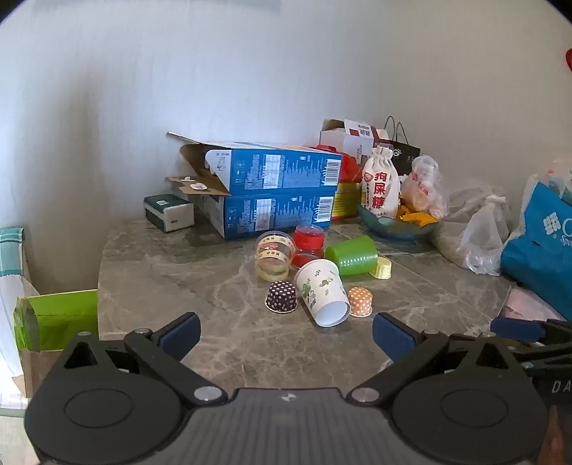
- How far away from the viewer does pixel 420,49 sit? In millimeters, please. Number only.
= 808
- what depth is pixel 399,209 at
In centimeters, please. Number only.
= 73.6
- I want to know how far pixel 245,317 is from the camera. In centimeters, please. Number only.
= 37.3
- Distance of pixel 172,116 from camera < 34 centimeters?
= no
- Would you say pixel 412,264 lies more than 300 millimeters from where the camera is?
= yes
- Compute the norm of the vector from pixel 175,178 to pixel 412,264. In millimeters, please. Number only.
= 657
